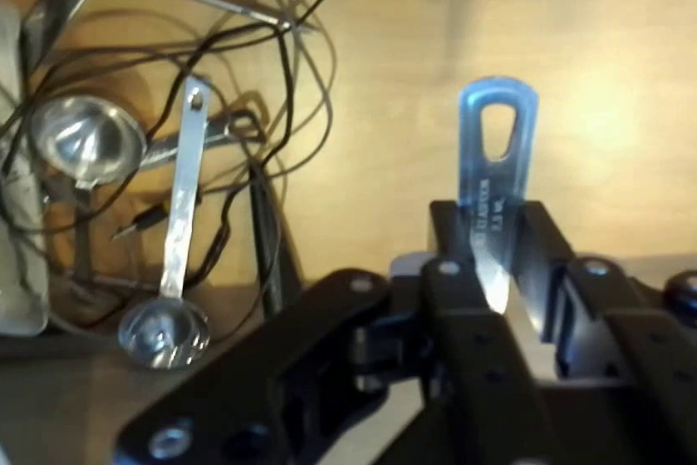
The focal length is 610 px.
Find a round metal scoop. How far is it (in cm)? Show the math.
Pixel: (88, 133)
Edges: (61, 172), (112, 103)
Apparent size = sqrt((112 - 61)**2 + (172 - 103)**2) = 86 px
Actual size ~ 3.5 cm
Depth = focal length * actual size / apparent size = 610 * 3.5 / 86 = 24.8 cm
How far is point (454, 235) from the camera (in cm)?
14.5
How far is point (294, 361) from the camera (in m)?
0.096
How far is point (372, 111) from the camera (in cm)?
25.5
